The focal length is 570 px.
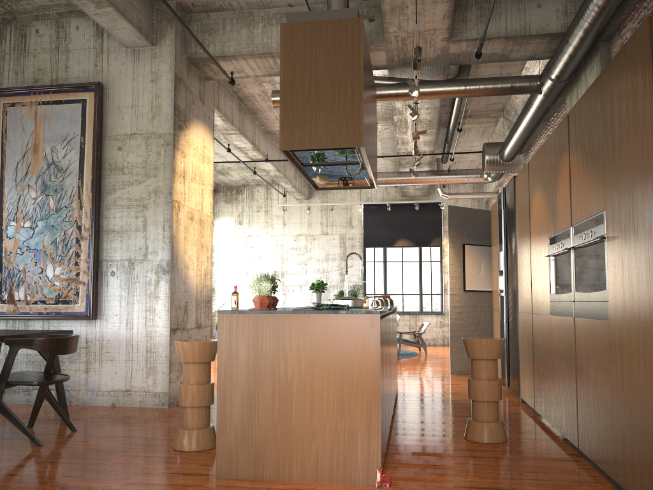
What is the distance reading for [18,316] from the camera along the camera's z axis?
24.1 ft

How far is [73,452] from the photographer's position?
4983 mm

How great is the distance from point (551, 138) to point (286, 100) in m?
2.82

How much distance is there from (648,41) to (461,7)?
4.39m

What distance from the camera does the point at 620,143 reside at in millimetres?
3785

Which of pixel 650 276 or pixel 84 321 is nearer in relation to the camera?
pixel 650 276

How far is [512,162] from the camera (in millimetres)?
11627

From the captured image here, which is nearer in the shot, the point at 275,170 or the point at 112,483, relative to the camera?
the point at 112,483

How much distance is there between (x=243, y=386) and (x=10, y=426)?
3.36 m

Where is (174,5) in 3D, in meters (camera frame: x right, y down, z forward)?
(-2.00, -3.40, 7.45)

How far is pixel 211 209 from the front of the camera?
8.68 metres

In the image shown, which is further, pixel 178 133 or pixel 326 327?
pixel 178 133

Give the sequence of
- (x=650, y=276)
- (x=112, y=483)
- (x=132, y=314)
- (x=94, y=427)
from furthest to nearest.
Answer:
1. (x=132, y=314)
2. (x=94, y=427)
3. (x=112, y=483)
4. (x=650, y=276)

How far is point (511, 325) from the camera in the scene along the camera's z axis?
26.2 feet

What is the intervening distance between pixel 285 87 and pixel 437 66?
4291mm

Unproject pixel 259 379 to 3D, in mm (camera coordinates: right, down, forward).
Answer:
(-502, 875, 4261)

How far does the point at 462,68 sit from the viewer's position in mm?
8513

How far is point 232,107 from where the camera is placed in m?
10.7

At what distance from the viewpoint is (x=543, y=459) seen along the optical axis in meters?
4.75

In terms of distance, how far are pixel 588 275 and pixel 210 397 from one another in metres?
3.41

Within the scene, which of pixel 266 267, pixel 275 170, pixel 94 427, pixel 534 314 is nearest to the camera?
pixel 94 427

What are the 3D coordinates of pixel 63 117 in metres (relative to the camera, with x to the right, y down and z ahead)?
(-3.50, -1.93, 7.52)

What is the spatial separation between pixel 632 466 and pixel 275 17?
663 centimetres
